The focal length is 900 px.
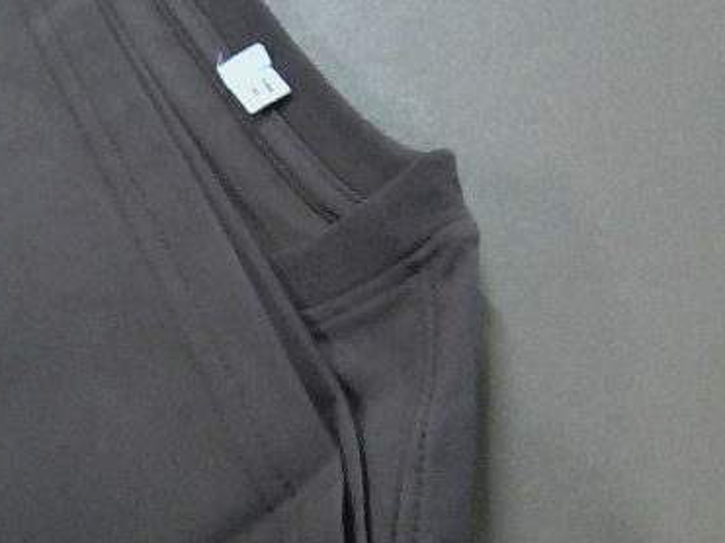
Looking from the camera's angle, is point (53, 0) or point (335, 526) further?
point (53, 0)

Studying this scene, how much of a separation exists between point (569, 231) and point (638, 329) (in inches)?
1.08

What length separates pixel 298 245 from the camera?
217 mm

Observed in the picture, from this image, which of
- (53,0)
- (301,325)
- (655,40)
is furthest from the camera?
(53,0)

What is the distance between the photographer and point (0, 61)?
251 millimetres

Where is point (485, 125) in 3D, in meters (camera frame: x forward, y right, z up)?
(0.228, 0.030, 0.035)

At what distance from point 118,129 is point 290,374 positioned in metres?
0.084

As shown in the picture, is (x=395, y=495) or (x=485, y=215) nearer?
(x=395, y=495)

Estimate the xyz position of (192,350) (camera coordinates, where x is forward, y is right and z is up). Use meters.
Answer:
(0.208, -0.040, -0.018)

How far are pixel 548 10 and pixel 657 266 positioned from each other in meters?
0.074

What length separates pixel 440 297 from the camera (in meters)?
0.205

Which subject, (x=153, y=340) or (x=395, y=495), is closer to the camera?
(x=395, y=495)

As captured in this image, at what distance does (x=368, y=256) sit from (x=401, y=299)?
0.043 feet

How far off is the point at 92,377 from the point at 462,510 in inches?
3.58

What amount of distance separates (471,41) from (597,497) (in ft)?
0.387

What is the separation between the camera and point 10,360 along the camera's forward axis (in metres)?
0.213

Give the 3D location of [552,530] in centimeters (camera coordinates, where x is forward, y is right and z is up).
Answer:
(18.7, 3.9, -5.3)

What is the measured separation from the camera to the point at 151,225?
0.223 meters

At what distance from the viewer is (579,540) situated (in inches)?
7.30

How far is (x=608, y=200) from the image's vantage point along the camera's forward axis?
0.216 metres

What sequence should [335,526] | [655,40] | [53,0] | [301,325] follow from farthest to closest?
[53,0], [655,40], [301,325], [335,526]

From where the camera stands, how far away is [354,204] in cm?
21.9

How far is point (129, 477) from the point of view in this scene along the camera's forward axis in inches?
7.78
